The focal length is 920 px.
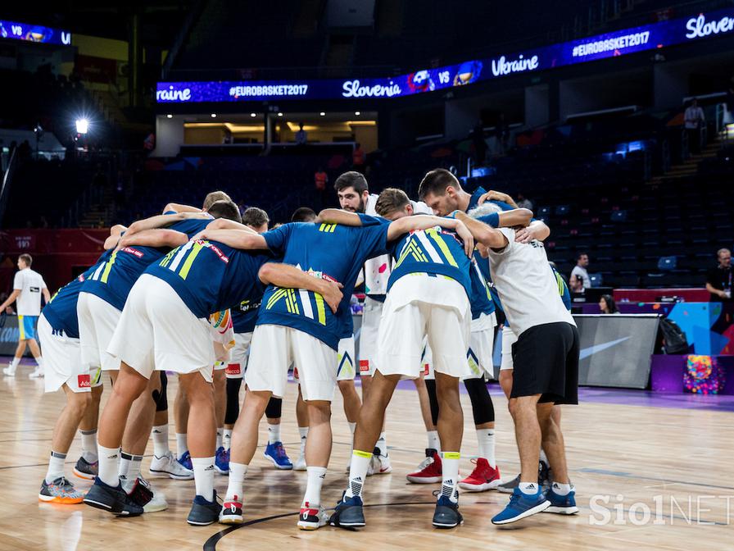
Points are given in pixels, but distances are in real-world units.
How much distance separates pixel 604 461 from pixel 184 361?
3.65 metres

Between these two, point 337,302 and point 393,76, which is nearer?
point 337,302

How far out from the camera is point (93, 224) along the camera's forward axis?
31.4 meters

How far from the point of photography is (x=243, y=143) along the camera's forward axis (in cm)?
3840

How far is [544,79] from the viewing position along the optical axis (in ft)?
102

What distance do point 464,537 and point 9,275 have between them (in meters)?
20.8

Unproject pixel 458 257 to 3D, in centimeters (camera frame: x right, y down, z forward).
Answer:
(53, -10, 532)

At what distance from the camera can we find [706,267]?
19.0 meters

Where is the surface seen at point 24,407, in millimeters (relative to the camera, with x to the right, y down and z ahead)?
(-4096, 1581, 10947)

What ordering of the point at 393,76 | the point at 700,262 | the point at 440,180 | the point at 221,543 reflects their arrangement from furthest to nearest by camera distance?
the point at 393,76
the point at 700,262
the point at 440,180
the point at 221,543

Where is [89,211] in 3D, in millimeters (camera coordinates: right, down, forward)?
(-9679, -2245, 32013)

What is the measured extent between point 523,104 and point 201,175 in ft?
40.2

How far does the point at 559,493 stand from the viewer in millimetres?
5314

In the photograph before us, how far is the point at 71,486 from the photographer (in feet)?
18.7

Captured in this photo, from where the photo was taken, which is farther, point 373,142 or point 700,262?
point 373,142

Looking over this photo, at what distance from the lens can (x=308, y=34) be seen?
39.4 metres

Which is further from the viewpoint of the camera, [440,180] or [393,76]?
[393,76]

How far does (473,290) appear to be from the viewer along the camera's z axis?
6.46 metres

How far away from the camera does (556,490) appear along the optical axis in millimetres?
5322

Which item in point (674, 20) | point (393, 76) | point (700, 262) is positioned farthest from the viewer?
point (393, 76)

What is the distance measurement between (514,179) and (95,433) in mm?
21576

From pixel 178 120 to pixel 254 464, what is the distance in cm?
3368

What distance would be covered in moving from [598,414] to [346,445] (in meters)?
3.56
